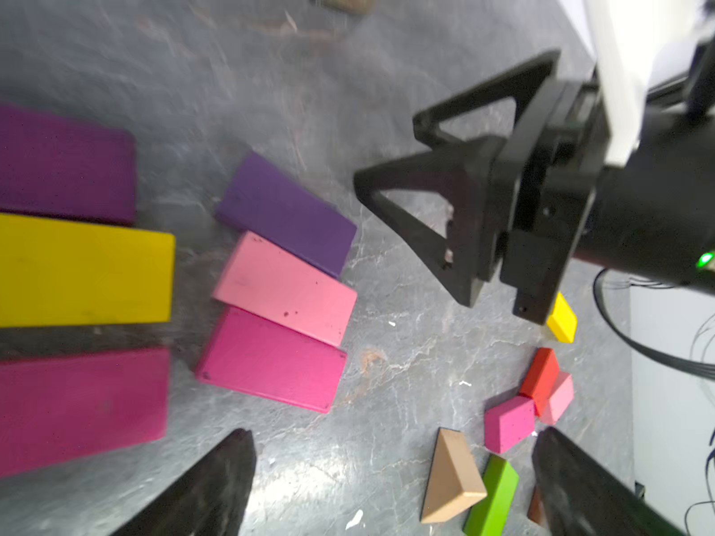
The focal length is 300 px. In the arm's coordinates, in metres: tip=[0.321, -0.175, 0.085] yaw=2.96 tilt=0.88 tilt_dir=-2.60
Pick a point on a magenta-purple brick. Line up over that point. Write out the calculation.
Magenta-purple brick: at (49, 162)
Spot straight below the gripper: (306, 395)
Error right in the image ≈ -0.083 m
Error up in the image ≈ 0.081 m
Image right, in the arm's axes = (cos(yaw), sin(yaw)) = (cos(2.96), sin(2.96)) = (-0.984, 0.181)
Image up, in the arm's axes = (-sin(yaw), cos(yaw)) = (-0.181, -0.984)
Move = error right × image right + error up × image up = -0.083 × (-0.984, 0.181) + 0.081 × (-0.181, -0.984) = (0.067, -0.095) m
Target = tip + move = (0.321, -0.175) + (0.067, -0.095) = (0.388, -0.270) m
Length of the move = √(0.067² + (-0.095)²) = 0.116 m
Lined up already (within 0.02 m)? 0.116 ≥ 0.02, so no
